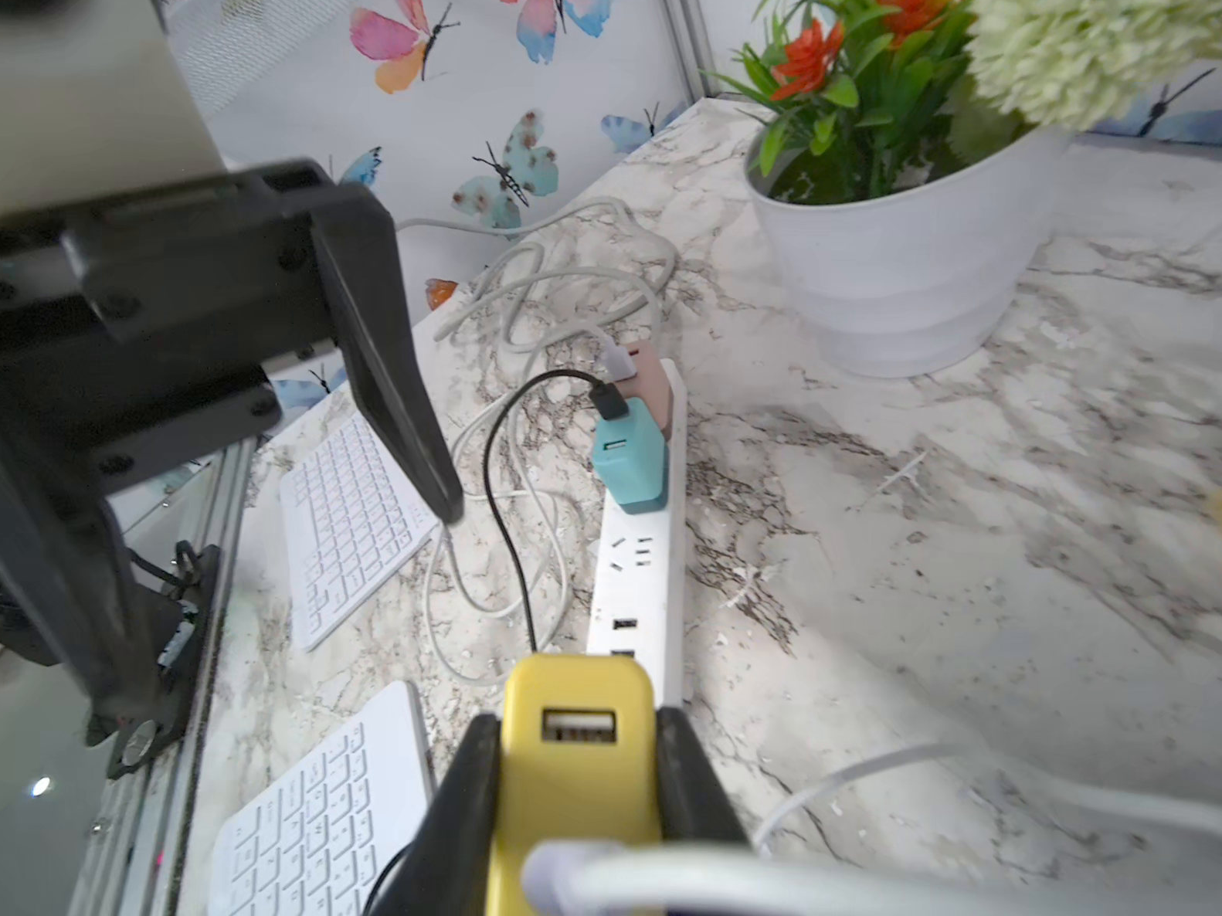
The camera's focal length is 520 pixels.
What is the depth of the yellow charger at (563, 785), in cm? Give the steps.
Real size ≈ 2.4 cm
Endpoints: (499, 784), (656, 788)
Size in pixels = √((656 − 499)² + (788 − 784)²) = 157 px
Depth = focal length × real size ÷ size in pixels = 520 × 2.4 ÷ 157 = 7.9 cm
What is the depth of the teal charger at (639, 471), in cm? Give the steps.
Real size ≈ 5.2 cm
Endpoints: (609, 419), (660, 508)
Size in pixels = √((660 − 609)² + (508 − 419)²) = 103 px
Depth = focal length × real size ÷ size in pixels = 520 × 5.2 ÷ 103 = 26.3 cm
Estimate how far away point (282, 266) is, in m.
0.122
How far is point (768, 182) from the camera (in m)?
0.283
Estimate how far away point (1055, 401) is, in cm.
24.1
